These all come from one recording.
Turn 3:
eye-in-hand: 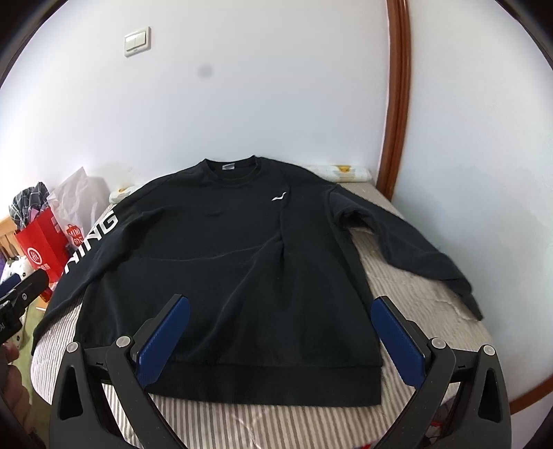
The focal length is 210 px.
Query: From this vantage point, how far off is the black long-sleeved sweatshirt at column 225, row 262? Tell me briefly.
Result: Approximately 34.8 cm.
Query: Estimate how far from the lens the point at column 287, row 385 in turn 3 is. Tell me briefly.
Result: Roughly 20.8 cm from the viewpoint.
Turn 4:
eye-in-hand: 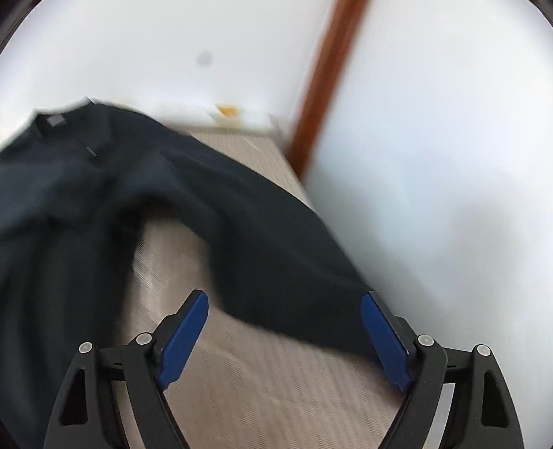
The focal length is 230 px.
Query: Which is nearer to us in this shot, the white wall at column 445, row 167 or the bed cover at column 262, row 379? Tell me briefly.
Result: Looks like the bed cover.
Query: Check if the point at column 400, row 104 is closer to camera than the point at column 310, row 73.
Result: yes
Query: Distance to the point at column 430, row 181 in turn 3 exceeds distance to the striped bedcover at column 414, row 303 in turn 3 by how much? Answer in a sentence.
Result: I'd say 19.3 cm.
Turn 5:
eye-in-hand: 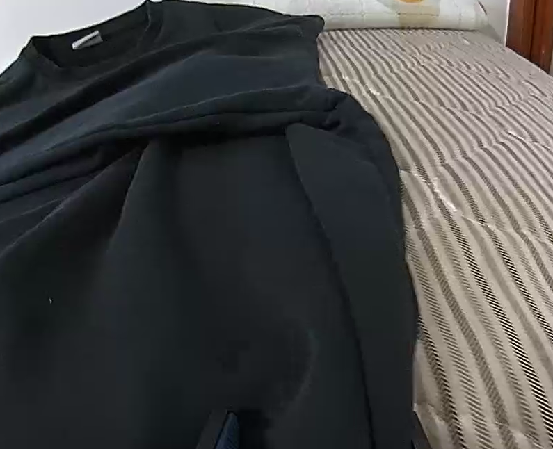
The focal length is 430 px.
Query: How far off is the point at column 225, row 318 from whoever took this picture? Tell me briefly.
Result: 14.5 cm, roughly.
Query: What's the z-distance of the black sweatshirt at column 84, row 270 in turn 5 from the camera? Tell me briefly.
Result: Roughly 17.3 cm.
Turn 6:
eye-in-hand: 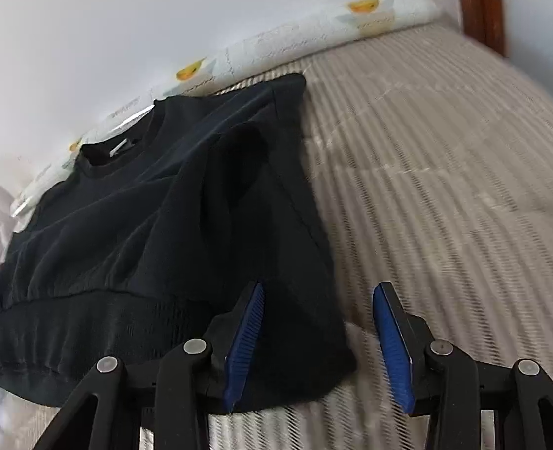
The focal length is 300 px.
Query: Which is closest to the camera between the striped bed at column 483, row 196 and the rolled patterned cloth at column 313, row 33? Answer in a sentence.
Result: The striped bed sits closer.
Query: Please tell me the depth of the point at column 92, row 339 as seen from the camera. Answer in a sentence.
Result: I'd estimate 16.4 cm.
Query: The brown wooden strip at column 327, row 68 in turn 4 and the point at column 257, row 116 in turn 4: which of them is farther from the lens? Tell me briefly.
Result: Probably the point at column 257, row 116 in turn 4.
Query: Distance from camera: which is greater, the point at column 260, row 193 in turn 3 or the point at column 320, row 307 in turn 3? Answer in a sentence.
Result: It's the point at column 260, row 193 in turn 3.
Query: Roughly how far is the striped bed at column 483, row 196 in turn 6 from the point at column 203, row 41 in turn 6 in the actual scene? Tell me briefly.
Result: Around 37.5 cm.
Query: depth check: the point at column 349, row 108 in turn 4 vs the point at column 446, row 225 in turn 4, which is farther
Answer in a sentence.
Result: The point at column 349, row 108 in turn 4 is more distant.
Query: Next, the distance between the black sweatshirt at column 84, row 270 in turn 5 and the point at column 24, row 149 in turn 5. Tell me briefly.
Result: 17.8 cm
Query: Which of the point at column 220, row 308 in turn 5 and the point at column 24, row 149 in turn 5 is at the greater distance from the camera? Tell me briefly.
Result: Probably the point at column 24, row 149 in turn 5.
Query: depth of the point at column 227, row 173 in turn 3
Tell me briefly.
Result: 61.7 cm from the camera.
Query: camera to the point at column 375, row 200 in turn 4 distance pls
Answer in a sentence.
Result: I'd estimate 33.2 cm.
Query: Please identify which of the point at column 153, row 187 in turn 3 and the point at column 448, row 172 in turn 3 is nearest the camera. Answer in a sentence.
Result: The point at column 448, row 172 in turn 3 is closest.
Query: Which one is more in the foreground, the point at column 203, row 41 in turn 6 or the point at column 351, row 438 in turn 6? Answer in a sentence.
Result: The point at column 351, row 438 in turn 6 is nearer the lens.
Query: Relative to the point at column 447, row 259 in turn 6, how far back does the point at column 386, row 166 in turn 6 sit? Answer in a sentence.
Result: The point at column 386, row 166 in turn 6 is farther by 5.3 cm.
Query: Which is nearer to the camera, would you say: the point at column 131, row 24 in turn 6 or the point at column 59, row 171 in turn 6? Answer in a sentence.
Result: The point at column 131, row 24 in turn 6 is nearer.
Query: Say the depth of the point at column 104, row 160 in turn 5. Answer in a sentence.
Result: It's about 24.0 cm away.
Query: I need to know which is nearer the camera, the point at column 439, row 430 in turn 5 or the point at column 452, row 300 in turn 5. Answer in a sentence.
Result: It looks like the point at column 439, row 430 in turn 5 is nearer.
